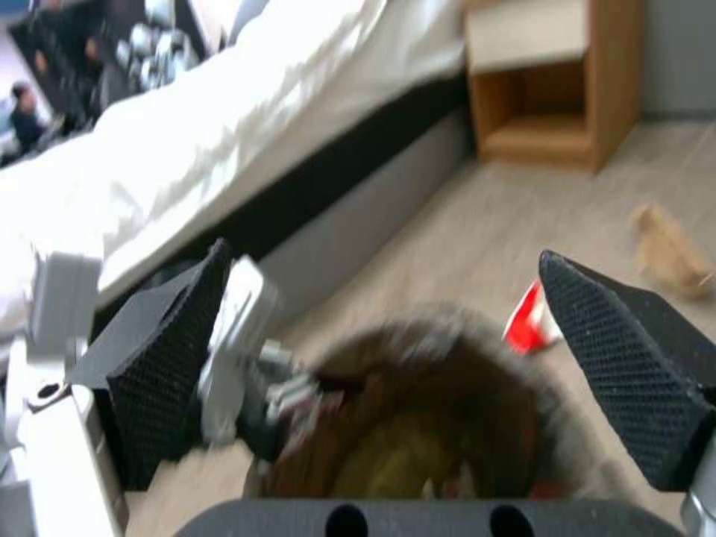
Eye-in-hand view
Say how far the spot at pixel (x=402, y=89) is from the spot at pixel (x=364, y=297).
Options: 81 cm | 49 cm
49 cm
Of the spot at pixel (x=441, y=161) and the spot at pixel (x=662, y=147), which lies nearer to the camera?
Options: the spot at pixel (x=441, y=161) | the spot at pixel (x=662, y=147)
the spot at pixel (x=662, y=147)
the spot at pixel (x=265, y=67) further from lens than the spot at pixel (x=402, y=89)
Options: Yes | No
No
The spot at pixel (x=405, y=27) is how far from the camera?
Options: 61 cm | 106 cm | 328 cm | 187 cm
106 cm
depth of the spot at pixel (x=350, y=262)
Options: 116 cm | 326 cm | 195 cm | 69 cm
116 cm
